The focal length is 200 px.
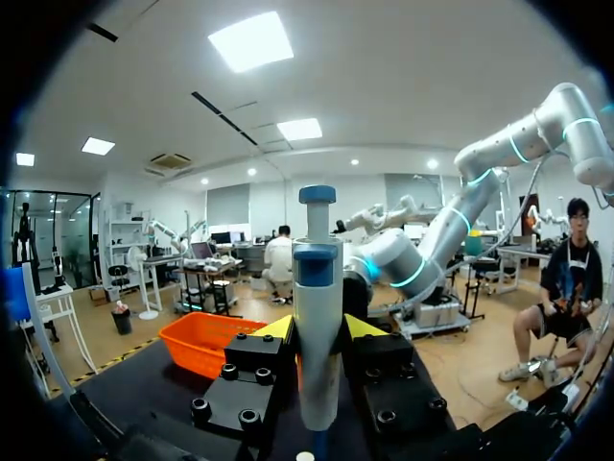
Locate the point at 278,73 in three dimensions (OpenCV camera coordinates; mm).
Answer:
(-382, -1668, 1500)

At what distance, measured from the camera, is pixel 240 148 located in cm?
325.4

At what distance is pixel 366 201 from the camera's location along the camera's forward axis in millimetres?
5042

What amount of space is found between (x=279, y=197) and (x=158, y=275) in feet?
12.07

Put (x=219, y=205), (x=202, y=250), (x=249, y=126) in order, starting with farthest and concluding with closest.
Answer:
(x=219, y=205), (x=249, y=126), (x=202, y=250)

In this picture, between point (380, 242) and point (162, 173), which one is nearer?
point (380, 242)

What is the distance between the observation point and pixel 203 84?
4.567ft

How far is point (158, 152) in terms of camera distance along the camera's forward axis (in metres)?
2.57

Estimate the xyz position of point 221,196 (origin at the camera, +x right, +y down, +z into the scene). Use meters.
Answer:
(-2.904, -1.341, 5.600)

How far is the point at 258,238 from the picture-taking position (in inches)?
205.81

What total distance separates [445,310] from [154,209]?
582.5 centimetres

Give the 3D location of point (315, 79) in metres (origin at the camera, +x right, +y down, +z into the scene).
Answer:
(-0.020, -1.693, 1.647)

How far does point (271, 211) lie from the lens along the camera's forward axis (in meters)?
5.44

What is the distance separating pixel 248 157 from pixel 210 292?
8.738ft

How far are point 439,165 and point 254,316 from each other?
4886mm

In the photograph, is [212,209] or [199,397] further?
[212,209]

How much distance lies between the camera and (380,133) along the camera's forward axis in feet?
9.58

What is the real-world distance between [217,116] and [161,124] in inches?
33.55

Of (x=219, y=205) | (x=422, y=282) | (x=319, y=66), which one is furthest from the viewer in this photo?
(x=219, y=205)

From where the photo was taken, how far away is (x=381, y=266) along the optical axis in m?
0.41

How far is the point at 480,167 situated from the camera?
0.39 m

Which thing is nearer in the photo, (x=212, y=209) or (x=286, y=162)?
(x=286, y=162)

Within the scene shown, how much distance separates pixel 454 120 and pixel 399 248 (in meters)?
3.14
